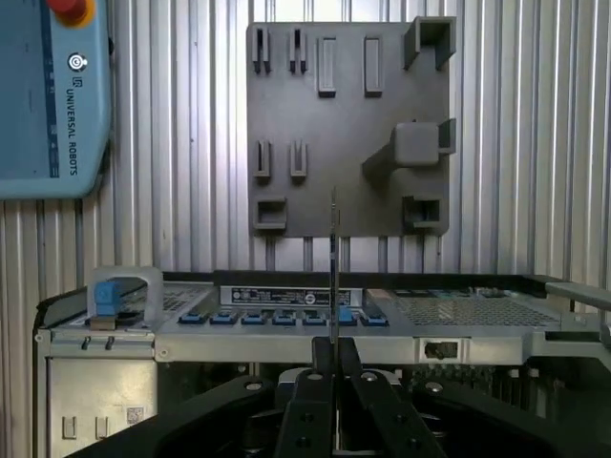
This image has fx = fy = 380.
Relative to the camera, is the surface at (245, 411) farther off than the surface at (564, 78)? Write 1 for yes and 0 for no. 0
how far apart the surface at (319, 44) and the surface at (354, 77) The segment joining the surface at (319, 44) and the surface at (354, 77) has a length of 4.8 cm.
Estimate the distance between the camera and the surface at (130, 257). From where the picture was taken, the surface at (130, 257) is about 38.9 cm away.
What's the depth of the surface at (509, 230) in this frame? From the look of it, the surface at (509, 230) is 39.8 cm from the camera.
Distance of the surface at (274, 201) relative to the surface at (509, 230)? The 3D distance between the surface at (509, 230) and the surface at (274, 201) comes to 25.1 cm.
From this vantage point, how far off is the surface at (274, 201)? The distance from the camera to the surface at (274, 201) is 36.4 cm.
